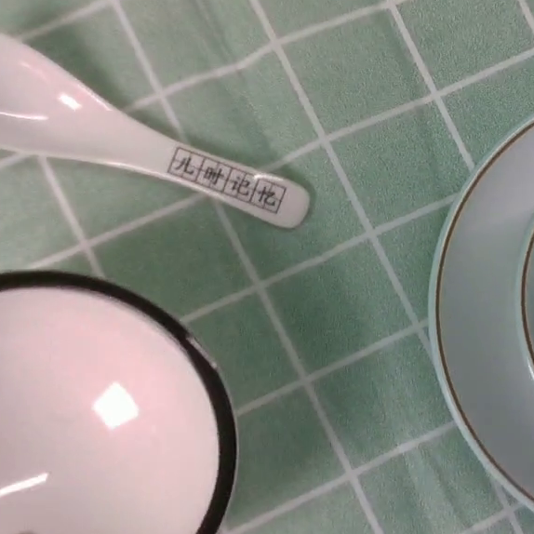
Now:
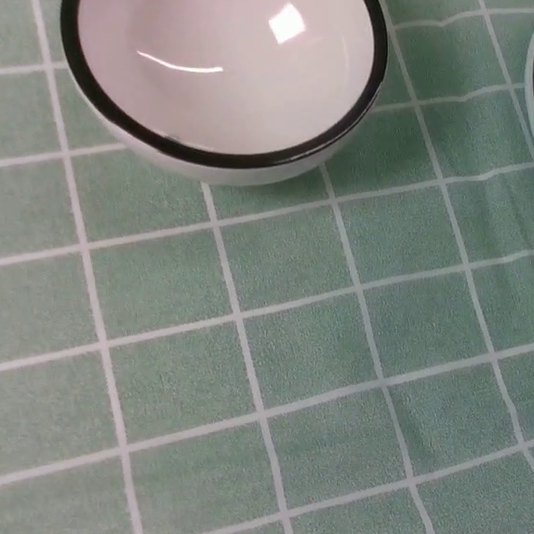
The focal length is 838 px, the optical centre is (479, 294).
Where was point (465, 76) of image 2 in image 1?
[360, 327]
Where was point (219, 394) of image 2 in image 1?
out of view
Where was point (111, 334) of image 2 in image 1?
out of view
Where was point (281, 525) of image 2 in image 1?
out of view
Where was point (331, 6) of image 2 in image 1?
[158, 371]
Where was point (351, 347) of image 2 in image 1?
out of view
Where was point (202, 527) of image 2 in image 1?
out of view
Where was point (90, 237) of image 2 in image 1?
out of view
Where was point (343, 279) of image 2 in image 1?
out of view
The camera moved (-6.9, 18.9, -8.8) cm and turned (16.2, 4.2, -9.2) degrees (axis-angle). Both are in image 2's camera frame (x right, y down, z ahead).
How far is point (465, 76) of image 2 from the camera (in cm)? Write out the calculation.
Match in image 1: (360, 327)
Lens distortion: small
With the camera's turn undone = (360, 327) rotated by (-16.2, -4.2, 9.2) degrees = (265, 548)
Shift in y = 548 - 76 = 472 px
Pixels from centre = 548 - 294 = 254 px
Depth = (focal length * move down - pixels from centre * move ahead) / shift = (838 * 18.9 - 254 * (-8.8)) / 472 = (15838.2 - (-2235.2)) / 472 = 18073.4 / 472 = 38.3 cm
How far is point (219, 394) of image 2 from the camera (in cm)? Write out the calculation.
Match in image 1: out of view, so can't triangulate
Depth ≈ 31.2 cm
